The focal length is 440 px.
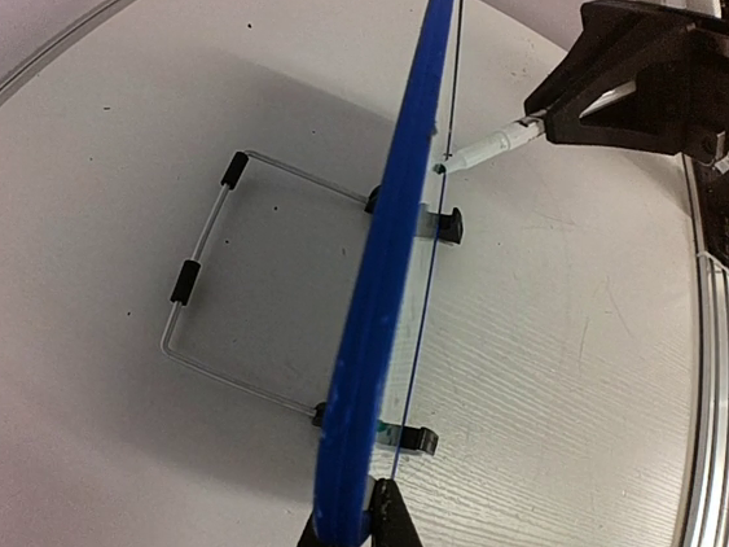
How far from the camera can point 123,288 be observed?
248 mm

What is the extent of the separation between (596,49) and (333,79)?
263 millimetres

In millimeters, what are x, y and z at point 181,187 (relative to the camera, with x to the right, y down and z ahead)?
(-128, -60, 288)

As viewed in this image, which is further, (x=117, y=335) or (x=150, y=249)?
(x=150, y=249)

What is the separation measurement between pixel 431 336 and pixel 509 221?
13.3 centimetres

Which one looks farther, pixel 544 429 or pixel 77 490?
pixel 544 429

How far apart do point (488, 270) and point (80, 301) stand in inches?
11.34

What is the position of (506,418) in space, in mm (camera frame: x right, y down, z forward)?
(98, 99, 281)

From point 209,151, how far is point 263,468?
0.224 m

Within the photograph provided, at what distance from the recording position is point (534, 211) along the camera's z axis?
1.221ft

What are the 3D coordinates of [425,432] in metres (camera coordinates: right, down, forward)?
(0.036, 0.093, 0.247)

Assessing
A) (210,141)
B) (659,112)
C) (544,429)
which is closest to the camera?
(659,112)

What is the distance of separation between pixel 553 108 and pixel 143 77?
12.95 inches

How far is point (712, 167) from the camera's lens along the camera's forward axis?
0.507 meters

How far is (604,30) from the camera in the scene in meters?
0.160

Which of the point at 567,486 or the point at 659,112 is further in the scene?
the point at 567,486

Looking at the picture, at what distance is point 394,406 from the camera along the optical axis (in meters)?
0.264

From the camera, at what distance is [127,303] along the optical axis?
0.802 ft

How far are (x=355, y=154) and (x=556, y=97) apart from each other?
0.198m

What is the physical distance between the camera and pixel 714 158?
0.156 meters

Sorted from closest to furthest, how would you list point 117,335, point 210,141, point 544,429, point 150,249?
point 117,335
point 150,249
point 544,429
point 210,141

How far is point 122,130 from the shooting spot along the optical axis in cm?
29.5

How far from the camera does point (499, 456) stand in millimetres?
267
